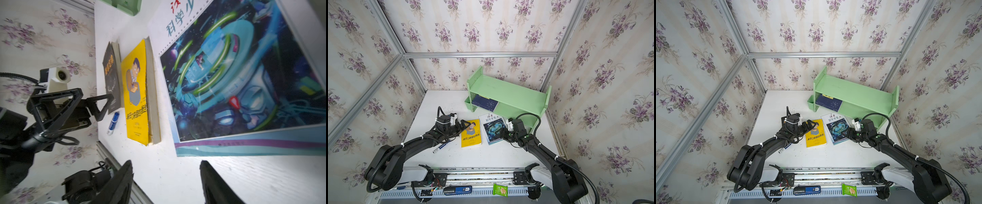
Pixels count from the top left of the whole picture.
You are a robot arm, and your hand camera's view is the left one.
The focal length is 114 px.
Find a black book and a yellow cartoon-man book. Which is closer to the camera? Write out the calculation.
Black book: pixel (111, 77), depth ≈ 41.4 cm
Yellow cartoon-man book: pixel (136, 92), depth ≈ 27.7 cm
Depths: 27.7 < 41.4
Answer: yellow cartoon-man book
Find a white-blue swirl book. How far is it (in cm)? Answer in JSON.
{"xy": [237, 76], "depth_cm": 12.8}
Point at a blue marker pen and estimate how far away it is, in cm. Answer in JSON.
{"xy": [114, 121], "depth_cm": 41.9}
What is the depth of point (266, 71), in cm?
10.9
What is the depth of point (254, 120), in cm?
11.8
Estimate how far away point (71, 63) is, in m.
0.629
